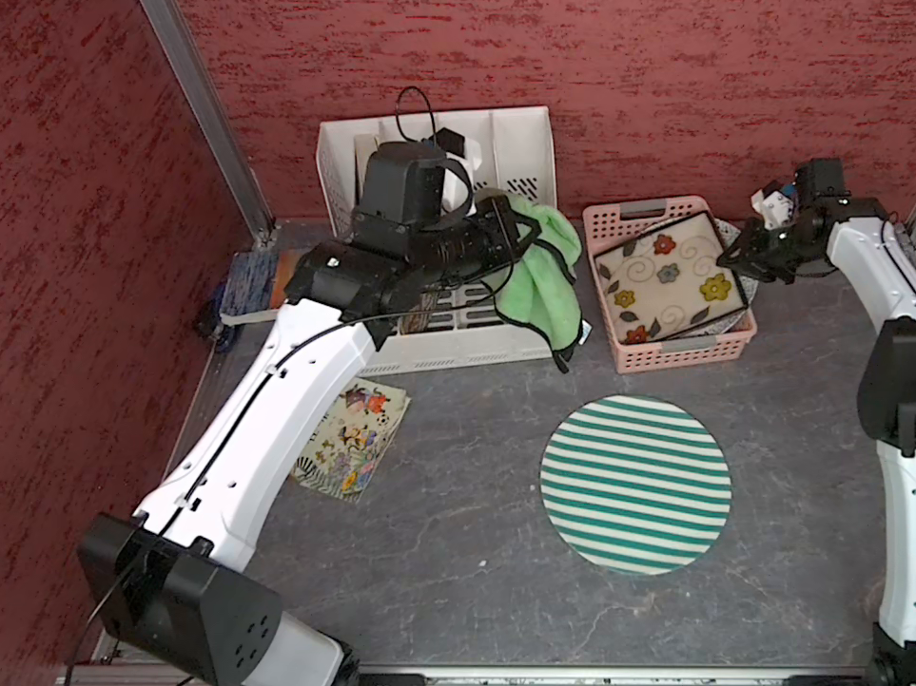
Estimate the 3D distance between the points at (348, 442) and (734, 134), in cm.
76.0
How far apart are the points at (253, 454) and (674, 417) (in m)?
0.656
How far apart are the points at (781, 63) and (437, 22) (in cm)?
50.4
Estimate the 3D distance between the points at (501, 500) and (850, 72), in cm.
80.4
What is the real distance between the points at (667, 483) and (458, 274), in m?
0.461
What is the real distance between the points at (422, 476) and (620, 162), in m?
0.599
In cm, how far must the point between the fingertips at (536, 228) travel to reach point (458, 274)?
13.3
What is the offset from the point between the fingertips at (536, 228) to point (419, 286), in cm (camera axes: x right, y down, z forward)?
-9.1, 6.3, -17.8
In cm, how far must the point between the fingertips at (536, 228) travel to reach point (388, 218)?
22.3
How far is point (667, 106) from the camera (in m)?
1.077
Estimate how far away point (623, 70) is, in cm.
102.5
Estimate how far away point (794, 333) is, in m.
1.088
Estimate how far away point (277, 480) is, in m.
0.465
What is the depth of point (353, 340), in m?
0.497
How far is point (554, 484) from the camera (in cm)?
92.3
